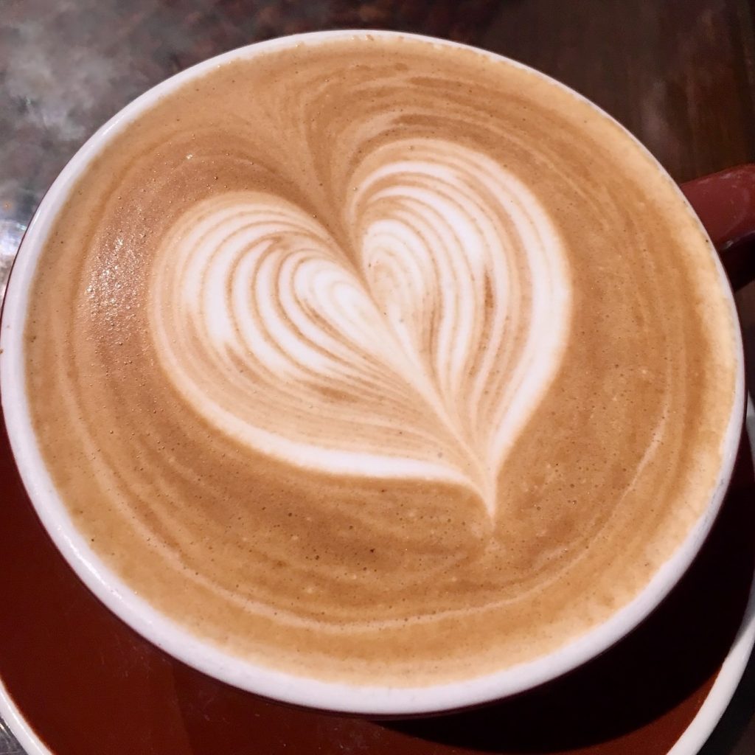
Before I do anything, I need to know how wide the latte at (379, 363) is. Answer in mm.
approximately 91 mm
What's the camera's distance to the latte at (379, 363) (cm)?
approximately 13.8 cm
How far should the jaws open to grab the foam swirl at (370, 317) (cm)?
approximately 5.4 cm
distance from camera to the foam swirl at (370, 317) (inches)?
approximately 5.6 in
